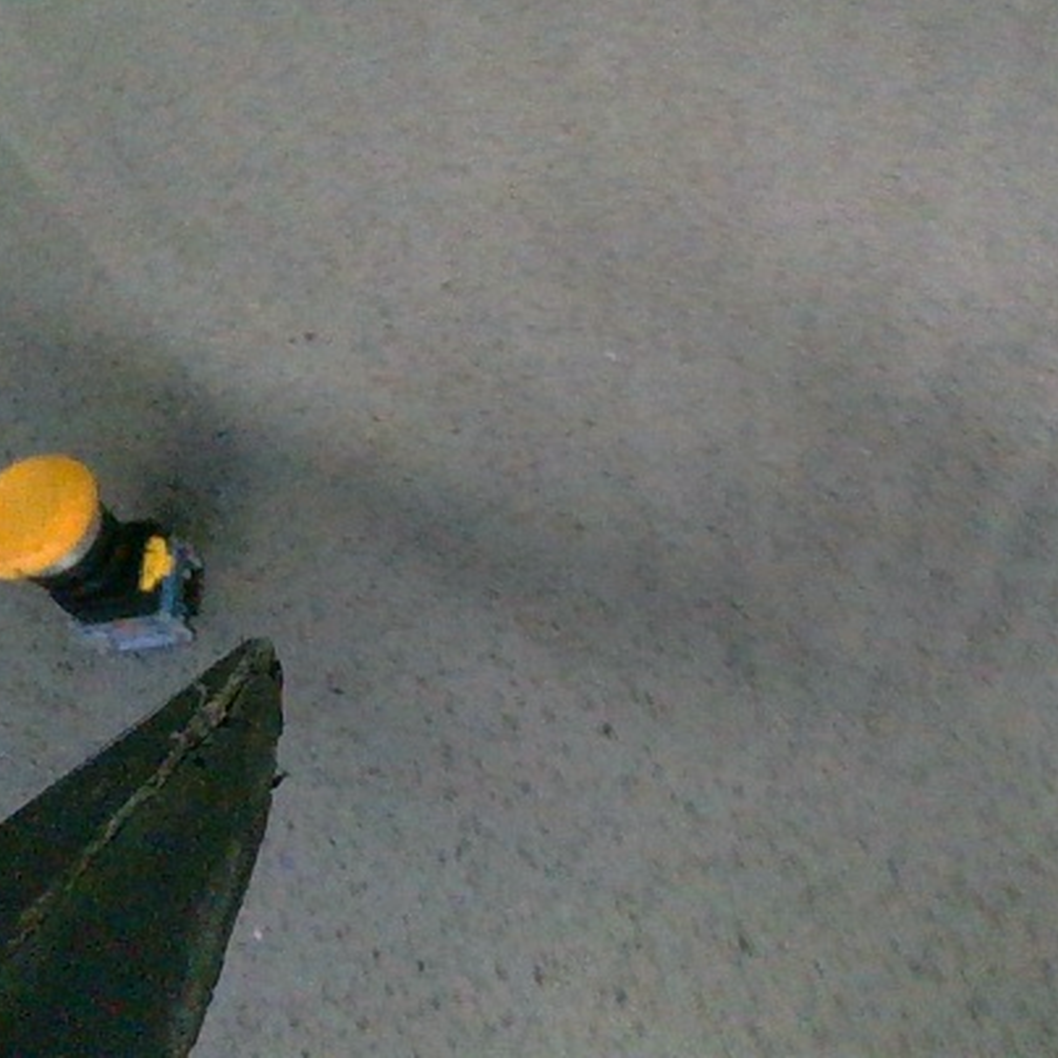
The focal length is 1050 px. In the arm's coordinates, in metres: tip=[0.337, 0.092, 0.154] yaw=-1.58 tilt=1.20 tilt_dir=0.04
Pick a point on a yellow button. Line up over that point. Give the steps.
Yellow button: at (32, 522)
Going straight down, the gripper lands at: (742, 1034)
Gap right in the image ≈ -0.188 m
Gap up in the image ≈ 0.113 m
Image right, in the arm's axes = (cos(yaw), sin(yaw)) = (cos(-1.58), sin(-1.58)) = (-0.009, -1.000)
Image up, in the arm's axes = (-sin(yaw), cos(yaw)) = (1.000, -0.009)
Move = gap right × image right + gap up × image up = -0.188 × (-0.009, -1.000) + 0.113 × (1.000, -0.009) = (0.115, 0.187) m
New position = tip + move = (0.337, 0.092) + (0.115, 0.187) = (0.452, 0.279) m
Distance to move = √(0.115² + 0.187²) = 0.220 m
Lined up before moving (within 0.02 m)? 0.220 ≥ 0.02, so no
